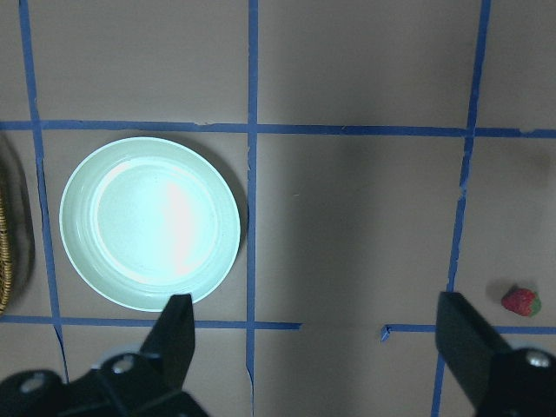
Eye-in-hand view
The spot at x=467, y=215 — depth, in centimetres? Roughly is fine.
46 centimetres
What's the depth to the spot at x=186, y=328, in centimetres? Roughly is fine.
14 centimetres
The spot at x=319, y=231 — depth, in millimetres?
469 millimetres
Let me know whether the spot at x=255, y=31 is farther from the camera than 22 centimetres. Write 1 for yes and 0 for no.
1
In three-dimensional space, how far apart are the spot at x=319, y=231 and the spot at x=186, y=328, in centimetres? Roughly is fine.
34 centimetres
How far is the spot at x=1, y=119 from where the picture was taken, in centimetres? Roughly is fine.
44 centimetres
